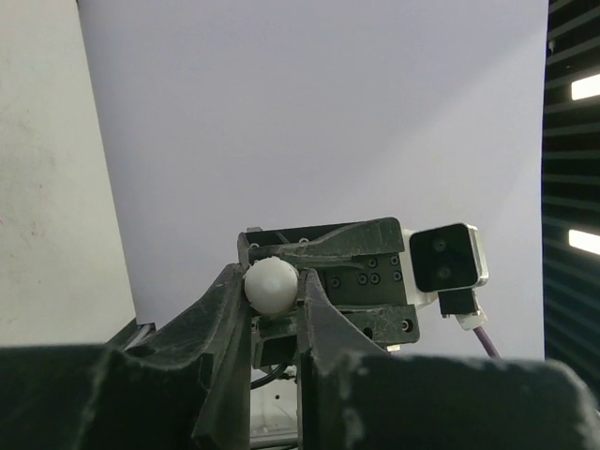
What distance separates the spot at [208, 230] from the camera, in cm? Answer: 87.2
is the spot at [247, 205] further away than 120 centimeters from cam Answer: no
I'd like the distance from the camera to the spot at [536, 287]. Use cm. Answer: 97.5
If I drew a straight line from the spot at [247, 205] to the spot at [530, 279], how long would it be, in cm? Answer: 68.9
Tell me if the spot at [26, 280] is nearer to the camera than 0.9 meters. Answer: yes
